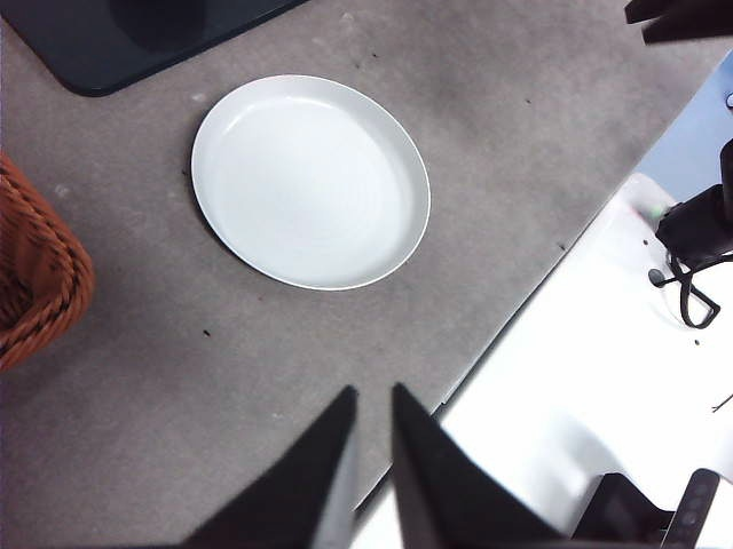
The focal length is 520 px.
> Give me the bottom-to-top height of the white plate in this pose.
1.6 centimetres
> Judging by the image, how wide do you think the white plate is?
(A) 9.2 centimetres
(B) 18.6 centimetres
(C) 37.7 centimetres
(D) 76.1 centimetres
(B)
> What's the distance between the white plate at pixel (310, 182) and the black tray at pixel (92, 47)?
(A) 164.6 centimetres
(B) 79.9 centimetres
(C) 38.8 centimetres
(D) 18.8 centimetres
(D)
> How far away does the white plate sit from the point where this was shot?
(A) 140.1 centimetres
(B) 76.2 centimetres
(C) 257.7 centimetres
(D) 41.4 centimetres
(D)
